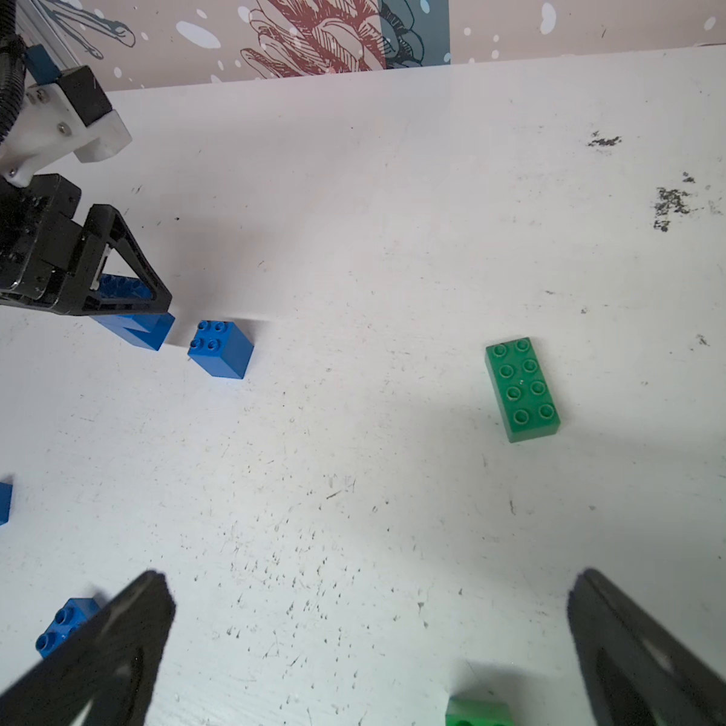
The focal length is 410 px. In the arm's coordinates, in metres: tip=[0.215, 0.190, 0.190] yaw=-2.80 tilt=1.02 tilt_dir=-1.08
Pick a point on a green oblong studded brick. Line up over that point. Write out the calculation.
Green oblong studded brick: pixel (527, 406)
Where the gripper would land: (443, 610)
Gap right in the image ≈ 0.067 m
Gap up in the image ≈ 0.110 m
Image right, in the arm's axes = (cos(yaw), sin(yaw)) = (cos(-2.80), sin(-2.80)) = (-0.942, -0.335)
Image up, in the arm's axes = (-sin(yaw), cos(yaw)) = (0.335, -0.942)
Move = gap right × image right + gap up × image up = 0.067 × (-0.942, -0.335) + 0.110 × (0.335, -0.942) = (-0.026, -0.126) m
Goal = tip + move = (0.215, 0.190) + (-0.026, -0.126) = (0.189, 0.064) m
Length of the move = √((-0.026)² + (-0.126)²) = 0.129 m
Lined up already (within 0.02 m)? 0.129 ≥ 0.02, so no
